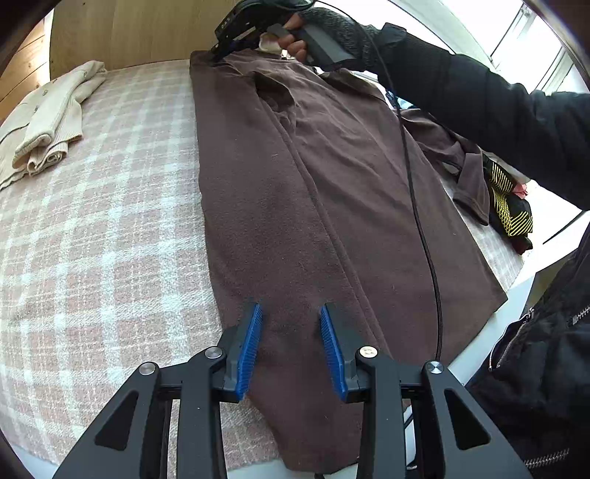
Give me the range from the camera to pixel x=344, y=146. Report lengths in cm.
21.9 centimetres
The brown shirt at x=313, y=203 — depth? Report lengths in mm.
158 millimetres
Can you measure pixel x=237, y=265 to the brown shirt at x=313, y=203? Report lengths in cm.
7.0 centimetres
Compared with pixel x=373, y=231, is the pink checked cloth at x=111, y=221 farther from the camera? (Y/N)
N
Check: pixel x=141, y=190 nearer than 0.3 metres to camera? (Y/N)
Y
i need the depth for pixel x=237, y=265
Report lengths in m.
0.129 metres
